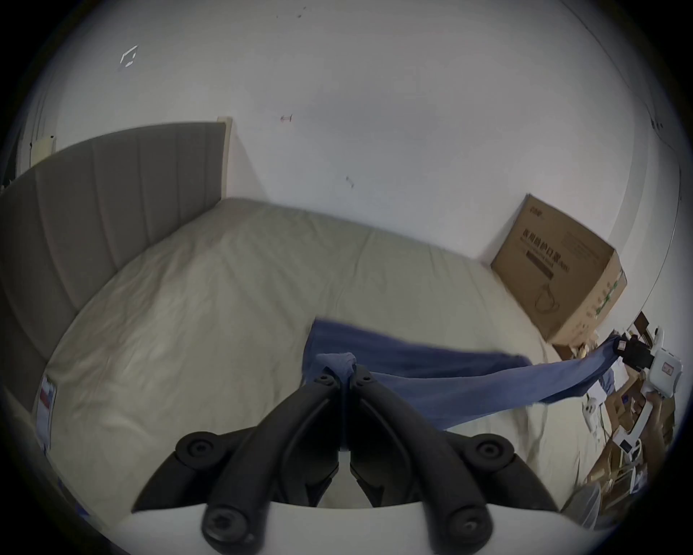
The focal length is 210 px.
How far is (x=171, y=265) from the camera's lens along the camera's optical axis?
39.2 centimetres

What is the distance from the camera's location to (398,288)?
56.2 cm

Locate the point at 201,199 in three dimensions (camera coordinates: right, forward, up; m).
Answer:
(-0.579, 0.646, 0.316)

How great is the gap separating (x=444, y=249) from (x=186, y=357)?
42.09 inches

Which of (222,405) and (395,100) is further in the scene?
(395,100)

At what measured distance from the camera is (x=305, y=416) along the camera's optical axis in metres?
0.065

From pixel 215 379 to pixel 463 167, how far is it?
3.643 feet

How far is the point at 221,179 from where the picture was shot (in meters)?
0.747

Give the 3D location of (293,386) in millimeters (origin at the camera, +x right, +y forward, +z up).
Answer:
(-80, 279, -164)

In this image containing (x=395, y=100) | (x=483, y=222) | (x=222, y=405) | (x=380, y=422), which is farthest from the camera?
(x=483, y=222)

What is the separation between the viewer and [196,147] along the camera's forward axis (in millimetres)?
501

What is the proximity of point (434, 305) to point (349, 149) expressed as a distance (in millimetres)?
689

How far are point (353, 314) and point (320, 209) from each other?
63.3 cm

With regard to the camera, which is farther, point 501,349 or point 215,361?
point 501,349

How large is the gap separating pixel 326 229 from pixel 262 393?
61.8cm

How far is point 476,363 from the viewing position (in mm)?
395

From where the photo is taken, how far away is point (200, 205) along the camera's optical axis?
2.150 ft

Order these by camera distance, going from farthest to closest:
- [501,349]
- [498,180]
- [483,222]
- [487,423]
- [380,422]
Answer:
[483,222] → [498,180] → [501,349] → [487,423] → [380,422]

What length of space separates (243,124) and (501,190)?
1.272 meters

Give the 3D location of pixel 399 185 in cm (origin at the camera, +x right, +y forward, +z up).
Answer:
(23.2, 83.3, 41.4)

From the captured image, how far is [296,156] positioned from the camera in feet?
2.514

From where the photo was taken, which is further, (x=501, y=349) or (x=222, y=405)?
(x=501, y=349)

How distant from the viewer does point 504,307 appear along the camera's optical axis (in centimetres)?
66.4
